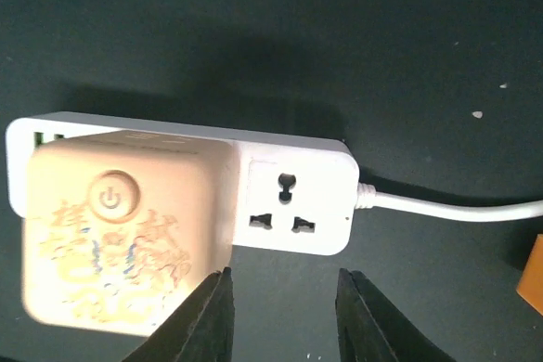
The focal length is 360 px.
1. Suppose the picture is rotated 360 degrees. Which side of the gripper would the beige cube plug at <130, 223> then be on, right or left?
left
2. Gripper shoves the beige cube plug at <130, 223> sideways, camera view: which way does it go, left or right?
left
